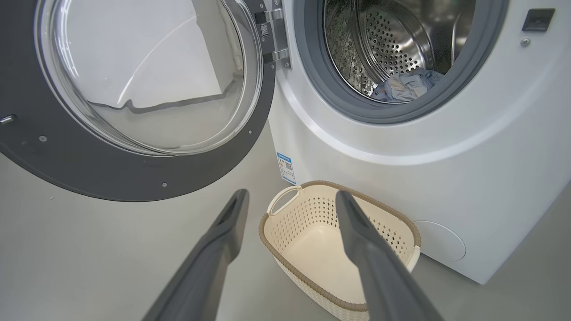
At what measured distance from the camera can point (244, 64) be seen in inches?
16.92

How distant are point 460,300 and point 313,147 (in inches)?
16.39

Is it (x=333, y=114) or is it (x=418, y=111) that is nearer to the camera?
(x=418, y=111)

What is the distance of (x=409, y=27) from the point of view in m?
0.576

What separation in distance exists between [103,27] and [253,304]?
0.528 metres

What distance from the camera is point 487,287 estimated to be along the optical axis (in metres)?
0.388

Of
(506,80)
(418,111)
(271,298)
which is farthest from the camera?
(271,298)

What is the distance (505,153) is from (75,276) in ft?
3.058

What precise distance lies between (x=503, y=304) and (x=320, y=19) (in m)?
0.635

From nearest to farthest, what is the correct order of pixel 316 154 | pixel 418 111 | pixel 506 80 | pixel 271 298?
pixel 506 80 → pixel 418 111 → pixel 271 298 → pixel 316 154

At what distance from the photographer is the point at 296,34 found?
0.434m

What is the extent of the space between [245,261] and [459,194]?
0.451 meters

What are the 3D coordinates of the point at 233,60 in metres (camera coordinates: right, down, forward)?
(-0.100, -0.191, 0.415)

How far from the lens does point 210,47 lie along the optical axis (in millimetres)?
383

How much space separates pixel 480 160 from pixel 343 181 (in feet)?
0.875

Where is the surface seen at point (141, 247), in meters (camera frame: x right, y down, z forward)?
(-0.396, 0.243, 0.588)

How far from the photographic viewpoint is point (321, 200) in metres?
0.545

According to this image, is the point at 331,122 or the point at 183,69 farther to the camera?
the point at 331,122

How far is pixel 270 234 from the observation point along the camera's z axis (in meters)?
0.474

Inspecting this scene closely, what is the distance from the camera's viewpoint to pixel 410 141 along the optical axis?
377 millimetres

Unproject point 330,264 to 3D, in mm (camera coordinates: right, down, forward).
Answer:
(100, 232, 479)

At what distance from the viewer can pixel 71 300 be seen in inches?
19.16
